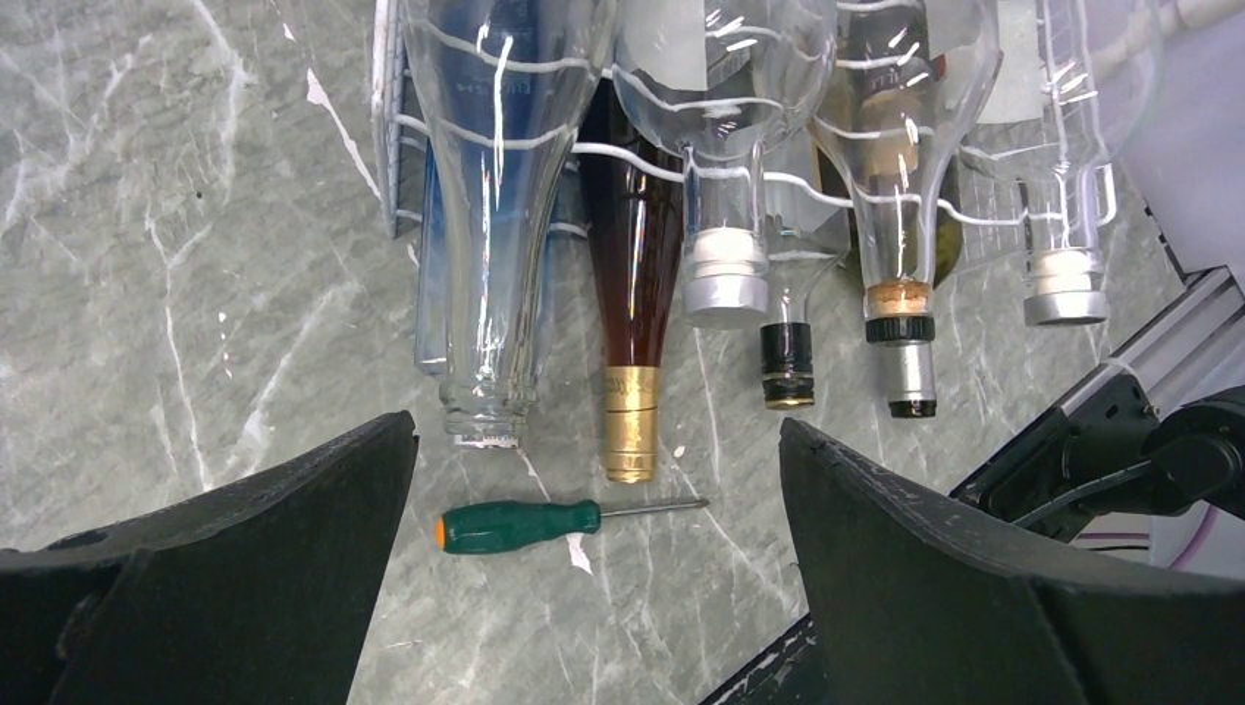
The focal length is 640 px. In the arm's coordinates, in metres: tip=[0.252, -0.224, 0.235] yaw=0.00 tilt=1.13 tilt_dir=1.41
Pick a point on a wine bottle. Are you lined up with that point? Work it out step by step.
Wine bottle: pixel (633, 201)
Going straight down, the gripper lands at: (479, 466)
Gap right in the picture: about 0.066 m
Gap up in the picture: about 0.141 m
Picture right, in the arm's axes = (cos(yaw), sin(yaw)) = (cos(0.00), sin(0.00)) = (1.000, 0.000)
Picture up, in the arm's axes = (-sin(yaw), cos(yaw)) = (0.000, 1.000)
Move = gap right * picture right + gap up * picture up = 0.066 * (1.000, 0.000) + 0.141 * (0.000, 1.000) = (0.066, 0.141) m
New position = tip + move = (0.252, -0.224) + (0.066, 0.141) = (0.318, -0.083) m
Distance to move = sqrt(0.066^2 + 0.141^2) = 0.156 m
Lined up (within 0.02 m)? 0.156 >= 0.02, so no
